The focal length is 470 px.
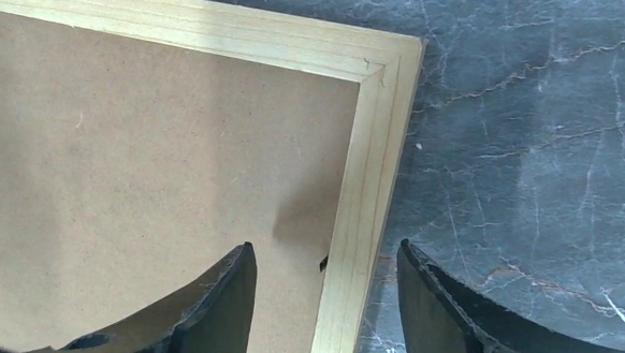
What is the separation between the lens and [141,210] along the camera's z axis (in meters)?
0.179

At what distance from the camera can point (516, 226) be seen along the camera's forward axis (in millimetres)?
147

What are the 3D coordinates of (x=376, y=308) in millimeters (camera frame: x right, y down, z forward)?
(24, 49, 171)

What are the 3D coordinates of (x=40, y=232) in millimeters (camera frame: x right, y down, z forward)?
(-114, 24, 197)

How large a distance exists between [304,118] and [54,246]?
0.125 metres

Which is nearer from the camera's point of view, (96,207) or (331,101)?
(331,101)

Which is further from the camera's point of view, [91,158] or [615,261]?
[91,158]

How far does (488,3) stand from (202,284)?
4.33 inches

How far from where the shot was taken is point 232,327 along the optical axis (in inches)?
4.33

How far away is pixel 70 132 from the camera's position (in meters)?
0.179

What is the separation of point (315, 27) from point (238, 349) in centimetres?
9.2

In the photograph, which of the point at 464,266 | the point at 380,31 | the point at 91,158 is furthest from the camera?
the point at 91,158

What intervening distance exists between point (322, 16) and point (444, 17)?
0.037m

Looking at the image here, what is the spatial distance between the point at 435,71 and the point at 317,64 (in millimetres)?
36

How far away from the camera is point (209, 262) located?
6.95 inches

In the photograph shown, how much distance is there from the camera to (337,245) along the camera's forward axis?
152mm

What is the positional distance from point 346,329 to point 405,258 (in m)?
0.046

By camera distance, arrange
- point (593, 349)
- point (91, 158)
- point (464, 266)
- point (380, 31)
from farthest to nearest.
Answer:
1. point (91, 158)
2. point (464, 266)
3. point (380, 31)
4. point (593, 349)

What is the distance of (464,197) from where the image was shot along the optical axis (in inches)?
5.91

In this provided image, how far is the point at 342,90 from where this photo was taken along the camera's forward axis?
145mm

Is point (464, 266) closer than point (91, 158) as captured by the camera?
Yes

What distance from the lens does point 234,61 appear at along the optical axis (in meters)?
0.153

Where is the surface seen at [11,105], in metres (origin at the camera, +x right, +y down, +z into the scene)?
(-0.116, -0.027, 0.184)
